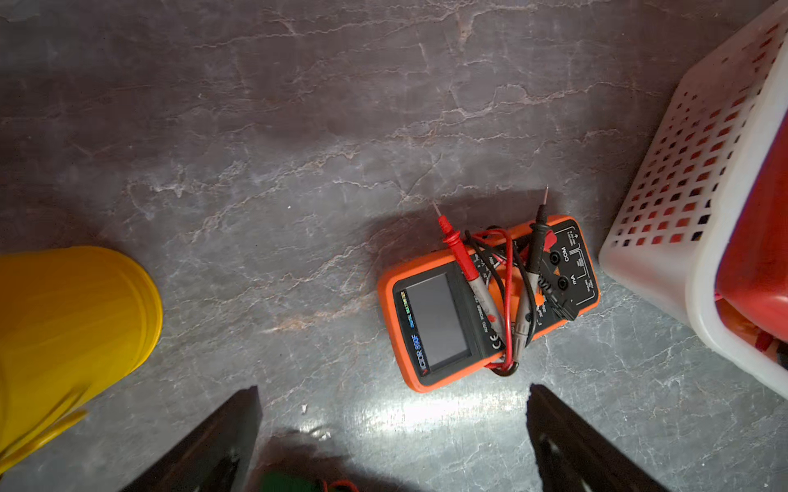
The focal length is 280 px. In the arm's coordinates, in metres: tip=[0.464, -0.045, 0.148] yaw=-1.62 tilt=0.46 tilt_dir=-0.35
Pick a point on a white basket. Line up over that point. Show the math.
White basket: at (663, 248)
Going straight down, the gripper lands at: (367, 305)
Gap right in the picture ~ 0.190 m
Gap up in the picture ~ 0.044 m
Picture right, in the arm's axes = (cos(yaw), sin(yaw)) = (cos(-1.62), sin(-1.62)) = (-0.049, -0.999)
Picture up, in the arm's axes = (-sin(yaw), cos(yaw)) = (0.999, -0.049)
Move = gap right * picture right + gap up * picture up = 0.190 * (-0.049, -0.999) + 0.044 * (0.999, -0.049) = (0.035, -0.192) m
Goal = tip + move = (0.464, -0.045) + (0.035, -0.192) = (0.499, -0.237) m
Distance to move = sqrt(0.035**2 + (-0.192)**2) = 0.195 m
Already lined up (within 0.02 m)? 0.195 >= 0.02, so no
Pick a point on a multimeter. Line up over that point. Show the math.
Multimeter: at (447, 342)
Going straight down, the gripper lands at: (367, 305)
Gap right in the picture ~ 0.052 m
Gap up in the picture ~ -0.015 m
Picture right, in the arm's axes = (cos(yaw), sin(yaw)) = (cos(-1.62), sin(-1.62)) = (-0.049, -0.999)
Picture up, in the arm's axes = (-sin(yaw), cos(yaw)) = (0.999, -0.049)
Move = gap right * picture right + gap up * picture up = 0.052 * (-0.049, -0.999) + (-0.015) * (0.999, -0.049) = (-0.018, -0.051) m
Goal = tip + move = (0.464, -0.045) + (-0.018, -0.051) = (0.446, -0.096) m
Distance to move = sqrt((-0.018)**2 + (-0.051)**2) = 0.054 m
Already lined up (within 0.02 m)? 0.054 >= 0.02, so no
